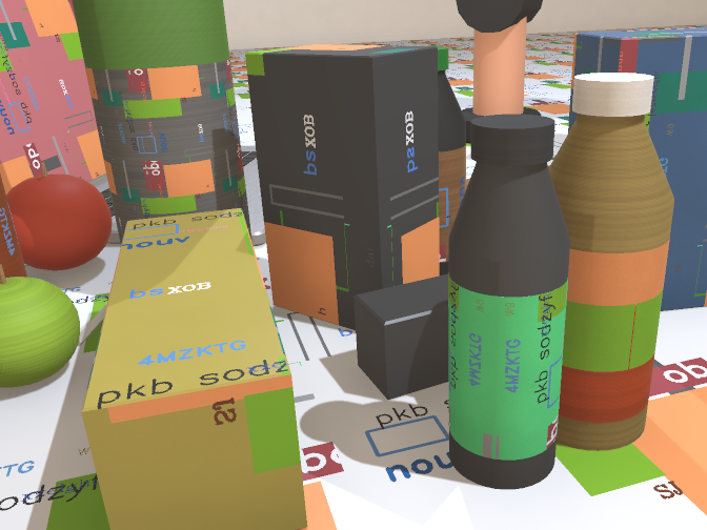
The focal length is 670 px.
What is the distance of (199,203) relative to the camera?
43.2cm

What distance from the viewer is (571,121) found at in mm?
415

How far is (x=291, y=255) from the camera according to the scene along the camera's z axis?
422 mm

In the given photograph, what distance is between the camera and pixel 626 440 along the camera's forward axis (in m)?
0.29

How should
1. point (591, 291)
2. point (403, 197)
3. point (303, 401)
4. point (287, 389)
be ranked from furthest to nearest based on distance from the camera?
point (403, 197) → point (303, 401) → point (591, 291) → point (287, 389)

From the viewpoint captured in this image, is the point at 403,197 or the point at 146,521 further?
the point at 403,197

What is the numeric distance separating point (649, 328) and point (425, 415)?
0.370 ft

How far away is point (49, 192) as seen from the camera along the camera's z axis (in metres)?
0.50

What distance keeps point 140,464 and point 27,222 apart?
0.32 m

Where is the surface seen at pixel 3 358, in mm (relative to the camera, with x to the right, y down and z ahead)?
(-174, 46, 345)

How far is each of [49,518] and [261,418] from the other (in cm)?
10.8

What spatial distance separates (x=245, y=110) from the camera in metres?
1.24

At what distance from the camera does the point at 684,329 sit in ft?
1.26

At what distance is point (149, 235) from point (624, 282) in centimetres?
25.5

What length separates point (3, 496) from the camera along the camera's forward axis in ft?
0.95

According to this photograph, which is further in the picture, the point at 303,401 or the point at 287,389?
the point at 303,401

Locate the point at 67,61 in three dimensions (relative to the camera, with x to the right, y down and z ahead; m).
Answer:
(-0.293, -0.209, 0.707)
